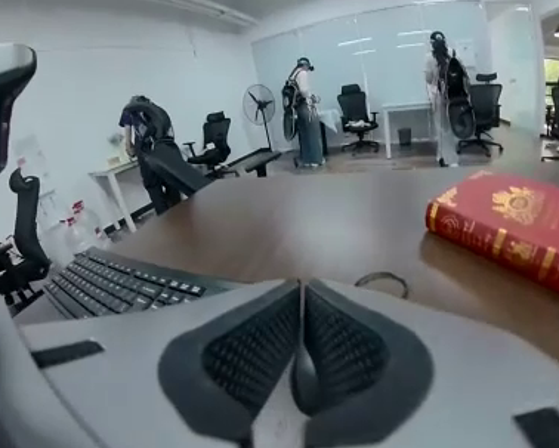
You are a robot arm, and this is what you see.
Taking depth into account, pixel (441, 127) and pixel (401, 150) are 106.6 centimetres apart.
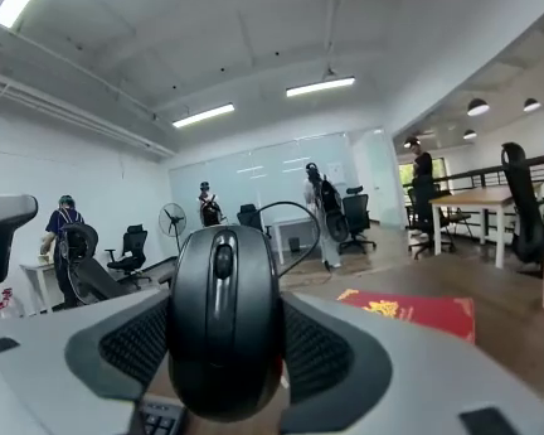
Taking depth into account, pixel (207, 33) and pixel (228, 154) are 249.7 centimetres apart.
